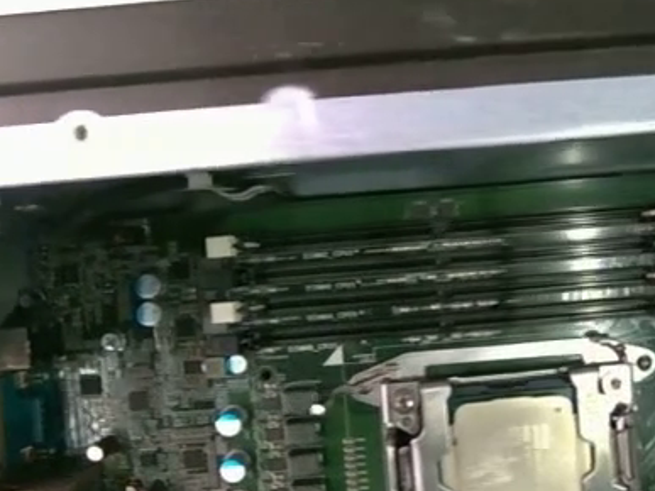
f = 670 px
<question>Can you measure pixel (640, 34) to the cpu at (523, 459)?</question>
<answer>I get 6.8 inches.</answer>
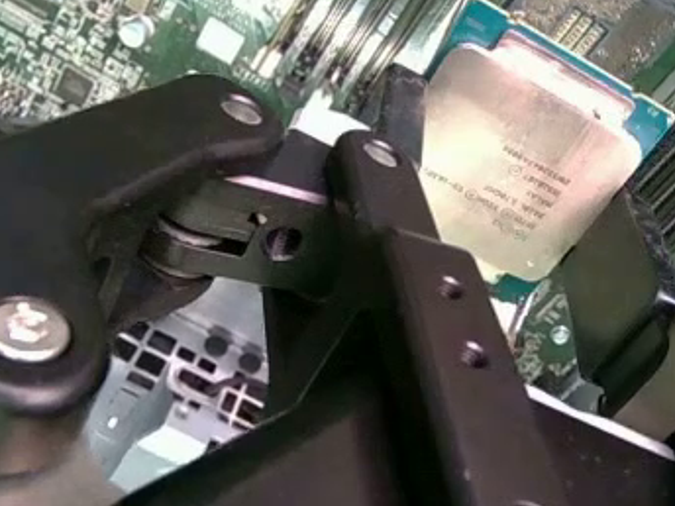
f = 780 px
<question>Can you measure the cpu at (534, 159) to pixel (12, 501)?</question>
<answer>I get 4.3 inches.</answer>
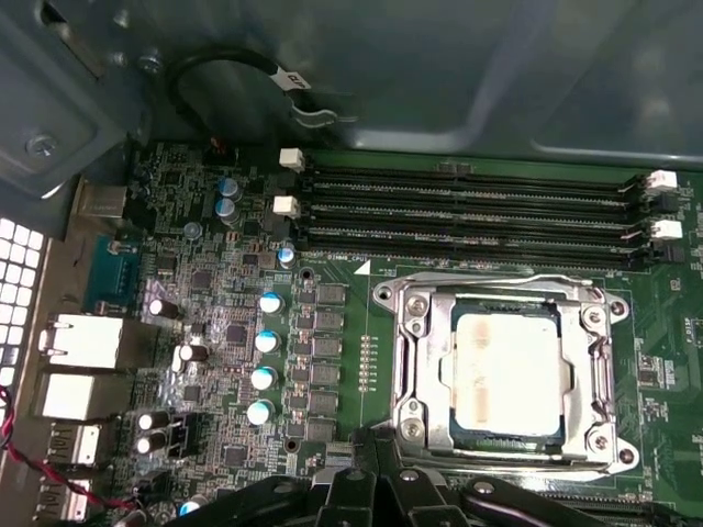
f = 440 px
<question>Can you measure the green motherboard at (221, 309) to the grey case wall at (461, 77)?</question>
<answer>I get 4.9 inches.</answer>
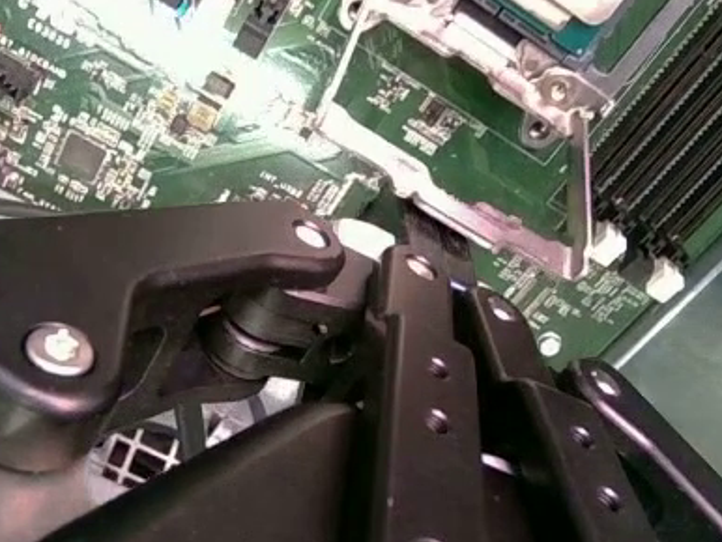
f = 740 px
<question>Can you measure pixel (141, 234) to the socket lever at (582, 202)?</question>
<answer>I get 5.1 inches.</answer>
